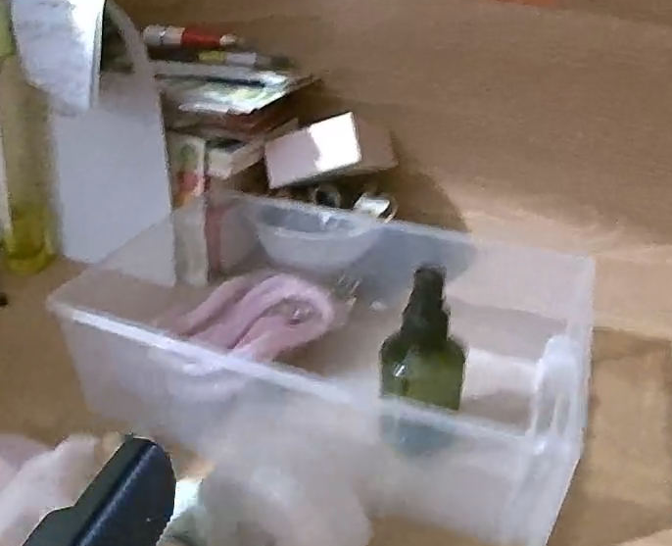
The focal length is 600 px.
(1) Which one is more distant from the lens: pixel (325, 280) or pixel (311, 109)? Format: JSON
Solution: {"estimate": "pixel (311, 109)"}
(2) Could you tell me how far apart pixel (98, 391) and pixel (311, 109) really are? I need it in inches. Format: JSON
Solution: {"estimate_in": 10.6}
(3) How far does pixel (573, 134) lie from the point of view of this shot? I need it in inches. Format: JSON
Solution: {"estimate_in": 15.3}
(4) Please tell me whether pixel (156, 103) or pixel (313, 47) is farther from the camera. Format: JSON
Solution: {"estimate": "pixel (313, 47)"}
